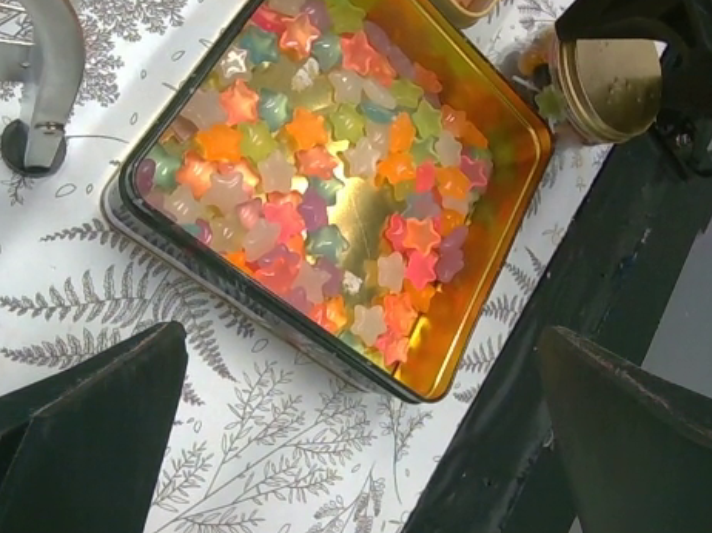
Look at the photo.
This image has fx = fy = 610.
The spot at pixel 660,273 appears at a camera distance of 47.2 cm.
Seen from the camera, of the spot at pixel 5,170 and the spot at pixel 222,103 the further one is the spot at pixel 222,103.
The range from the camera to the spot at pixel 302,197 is 29.7 cm.
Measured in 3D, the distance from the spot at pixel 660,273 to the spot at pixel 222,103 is 36.8 cm.
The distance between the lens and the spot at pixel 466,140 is 35.0 cm.
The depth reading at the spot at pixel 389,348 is 31.6 cm.
